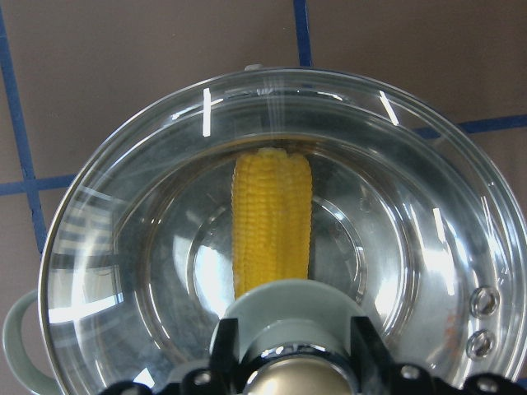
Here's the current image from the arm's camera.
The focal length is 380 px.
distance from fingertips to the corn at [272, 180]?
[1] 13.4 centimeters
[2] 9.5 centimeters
[2]

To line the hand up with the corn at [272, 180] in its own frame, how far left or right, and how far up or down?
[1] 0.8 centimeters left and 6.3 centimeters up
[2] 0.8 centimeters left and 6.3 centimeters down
[1]

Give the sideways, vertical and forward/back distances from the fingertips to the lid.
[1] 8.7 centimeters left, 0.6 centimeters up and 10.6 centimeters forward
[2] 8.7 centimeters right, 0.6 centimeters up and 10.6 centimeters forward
[1]

